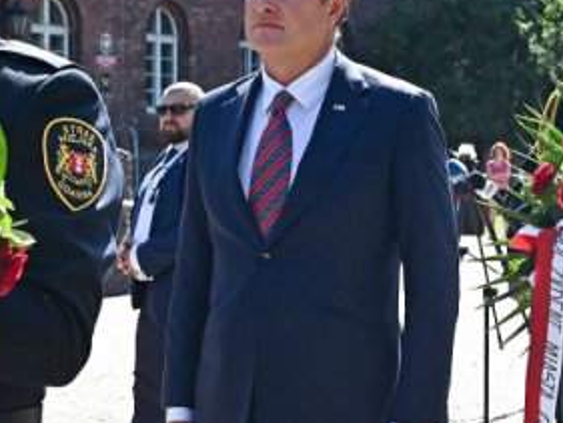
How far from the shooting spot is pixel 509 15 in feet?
131

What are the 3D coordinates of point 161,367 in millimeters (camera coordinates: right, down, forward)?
(-595, 774, 8358)

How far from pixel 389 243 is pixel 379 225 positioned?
0.06m

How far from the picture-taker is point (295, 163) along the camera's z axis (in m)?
4.22

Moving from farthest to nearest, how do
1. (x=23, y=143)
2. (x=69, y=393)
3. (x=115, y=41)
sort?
1. (x=115, y=41)
2. (x=69, y=393)
3. (x=23, y=143)

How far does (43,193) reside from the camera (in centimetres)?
304

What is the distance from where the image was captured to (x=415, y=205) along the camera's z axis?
13.5ft

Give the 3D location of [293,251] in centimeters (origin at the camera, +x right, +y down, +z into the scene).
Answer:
(3, 10, 412)

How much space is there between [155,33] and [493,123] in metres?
8.15

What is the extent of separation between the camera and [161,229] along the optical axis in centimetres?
822

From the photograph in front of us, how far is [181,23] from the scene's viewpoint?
3629cm

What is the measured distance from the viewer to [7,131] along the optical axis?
10.3 ft

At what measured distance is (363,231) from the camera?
4131 millimetres

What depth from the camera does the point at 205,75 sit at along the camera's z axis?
120 feet

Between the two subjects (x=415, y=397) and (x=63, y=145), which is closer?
(x=63, y=145)

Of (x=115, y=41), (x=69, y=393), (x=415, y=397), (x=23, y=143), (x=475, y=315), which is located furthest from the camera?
(x=115, y=41)

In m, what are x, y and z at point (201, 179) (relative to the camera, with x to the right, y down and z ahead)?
(-0.21, -0.08, 4.41)

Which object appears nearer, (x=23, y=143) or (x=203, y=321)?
(x=23, y=143)

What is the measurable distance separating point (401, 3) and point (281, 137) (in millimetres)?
36638

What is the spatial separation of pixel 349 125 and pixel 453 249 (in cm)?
41

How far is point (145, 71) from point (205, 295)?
3077 centimetres

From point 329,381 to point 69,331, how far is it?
120 cm
